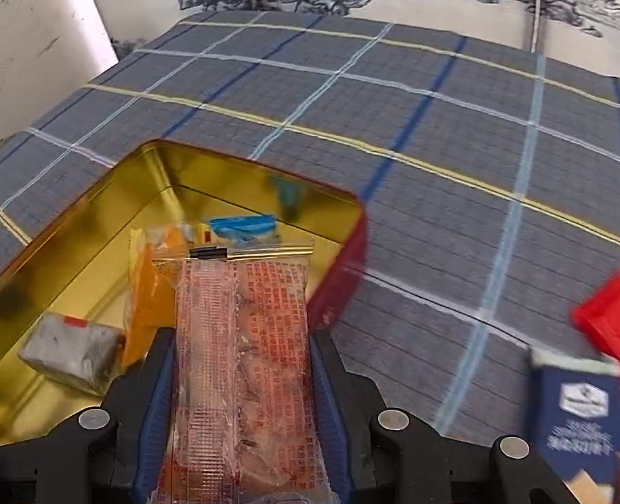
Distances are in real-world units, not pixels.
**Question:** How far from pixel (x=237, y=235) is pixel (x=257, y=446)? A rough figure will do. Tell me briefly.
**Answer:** Going straight from pixel (x=257, y=446) to pixel (x=237, y=235) covers 17 centimeters.

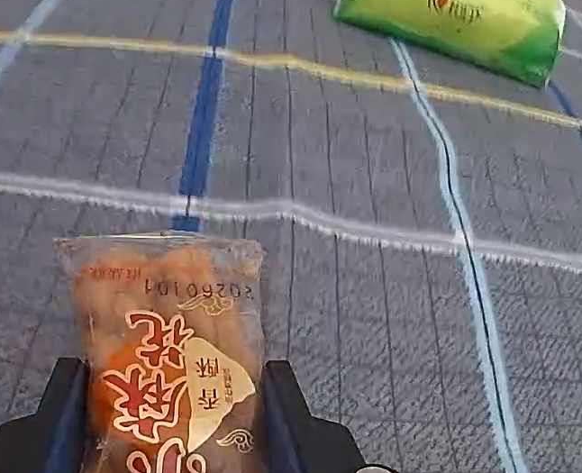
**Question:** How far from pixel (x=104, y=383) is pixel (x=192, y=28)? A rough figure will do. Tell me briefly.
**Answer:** Going straight from pixel (x=192, y=28) to pixel (x=104, y=383) covers 23 centimeters.

